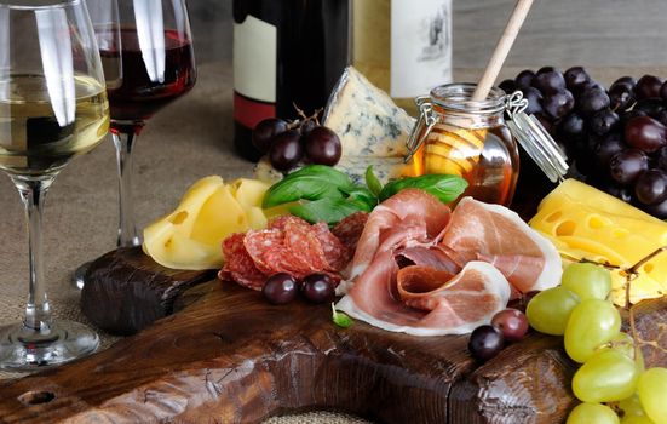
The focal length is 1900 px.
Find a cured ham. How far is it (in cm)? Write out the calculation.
Pixel: (443, 265)
Edges: (339, 287), (555, 251)
Apparent size = √((555 - 339)² + (287 - 251)²) = 219 px
Physical size ≈ 11.9 cm
Distance from the camera = focal length × physical size / apparent size = 1900 × 11.9 / 219 = 103.2 cm
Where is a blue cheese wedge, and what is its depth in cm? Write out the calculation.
Pixel: (366, 119)
Edges: (337, 85), (402, 156)
Apparent size = √((402 - 337)² + (156 - 85)²) = 96 px
Physical size ≈ 6.3 cm
Distance from the camera = focal length × physical size / apparent size = 1900 × 6.3 / 96 = 124.7 cm
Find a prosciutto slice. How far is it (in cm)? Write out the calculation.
Pixel: (426, 297)
Edges: (337, 304), (509, 297)
Apparent size = √((509 - 337)² + (304 - 297)²) = 172 px
Physical size ≈ 9.2 cm
Distance from the camera = focal length × physical size / apparent size = 1900 × 9.2 / 172 = 101.6 cm
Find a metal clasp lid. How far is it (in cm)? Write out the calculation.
Pixel: (535, 138)
Edges: (507, 96), (563, 179)
Apparent size = √((563 - 507)² + (179 - 96)²) = 100 px
Physical size ≈ 6.2 cm
Distance from the camera = focal length × physical size / apparent size = 1900 × 6.2 / 100 = 117.8 cm
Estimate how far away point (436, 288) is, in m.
1.020
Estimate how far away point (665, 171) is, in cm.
116.1
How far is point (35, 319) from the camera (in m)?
1.044
